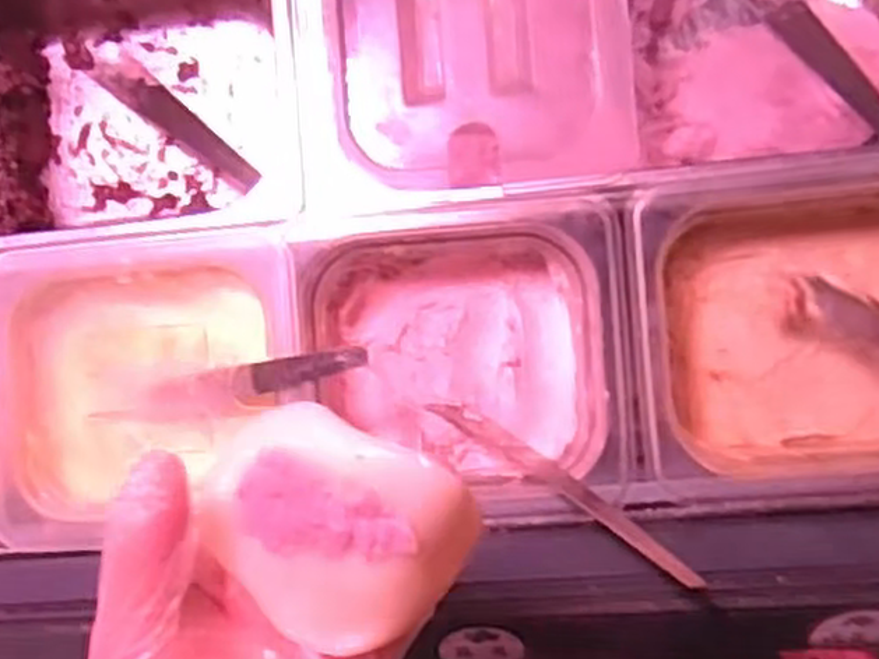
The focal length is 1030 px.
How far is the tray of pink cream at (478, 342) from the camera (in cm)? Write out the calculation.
Opposite edges: (297, 323), (623, 323)
Physical size ≈ 17.3 cm
Apparent size = 623 - 297 = 326 px
Distance from the camera = focal length · physical size / apparent size = 1030 · 17.3 / 326 = 54.7 cm
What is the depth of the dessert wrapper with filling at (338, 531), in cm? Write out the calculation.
Opposite edges: (214, 457), (446, 593)
Physical size ≈ 9.1 cm
Apparent size = √((446 - 214)² + (593 - 457)²) = 269 px
Distance from the camera = focal length · physical size / apparent size = 1030 · 9.1 / 269 = 34.8 cm
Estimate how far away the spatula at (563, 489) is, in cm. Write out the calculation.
Opposite edges: (439, 402), (708, 591)
Physical size ≈ 15.9 cm
Apparent size = √((708 - 439)² + (591 - 402)²) = 329 px
Distance from the camera = focal length · physical size / apparent size = 1030 · 15.9 / 329 = 49.8 cm
